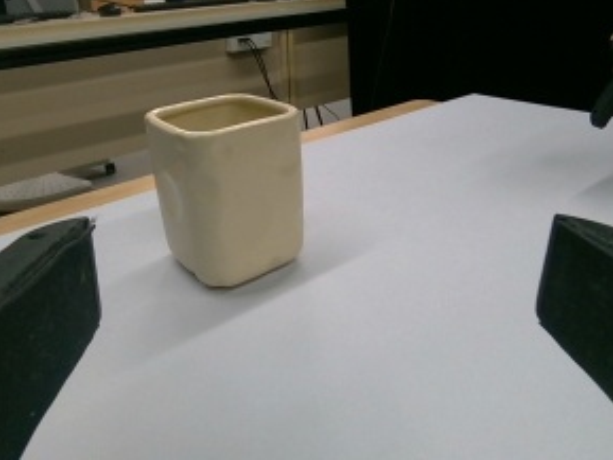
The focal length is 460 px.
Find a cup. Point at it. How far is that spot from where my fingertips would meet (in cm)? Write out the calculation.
Where the fingertips would meet: at (307, 236), depth: about 11.4 cm
Cup: at (225, 138), depth: about 25.4 cm
Forward = object depth - fingertip depth = 25.4 - 11.4 = 14.0 cm
Right of the fingertips: about -3.3 cm
Down from the fingertips: about -4.4 cm
Straight-line distance = sqrt(forward^2 + right^2 + down^2) = sqrt(14.0^2 + (-3.3)^2 + (-4.4)^2) = 15.0 cm
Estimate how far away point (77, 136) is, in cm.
142.0
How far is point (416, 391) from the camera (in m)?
0.218
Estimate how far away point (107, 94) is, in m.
1.421
